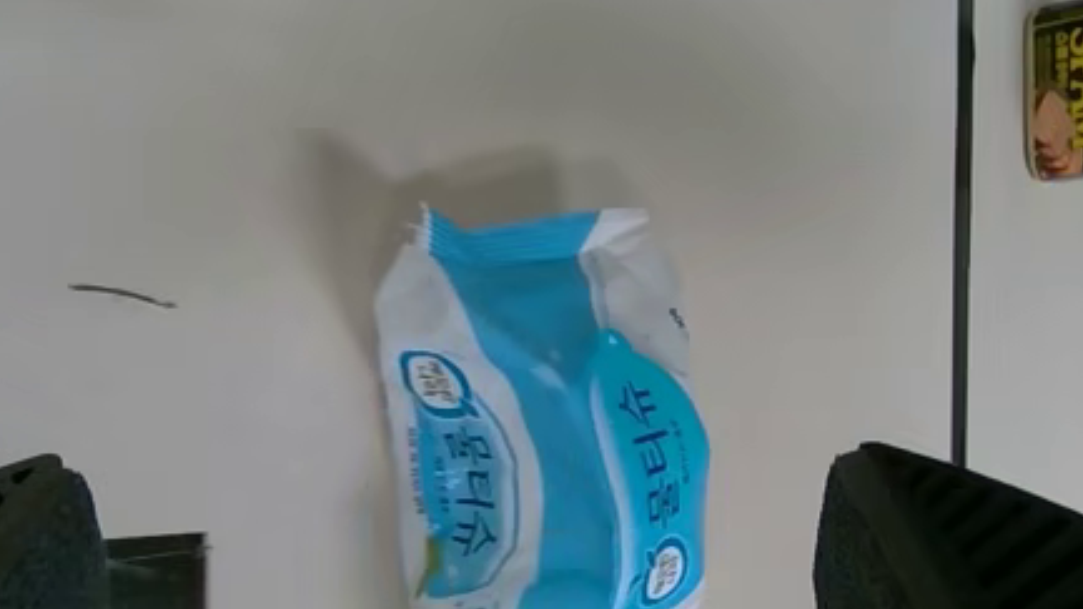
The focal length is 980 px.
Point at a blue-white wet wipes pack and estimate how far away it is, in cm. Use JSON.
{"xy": [547, 434], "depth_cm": 22.9}
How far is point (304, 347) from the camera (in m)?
0.247
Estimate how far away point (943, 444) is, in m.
0.475
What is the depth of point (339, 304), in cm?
25.3
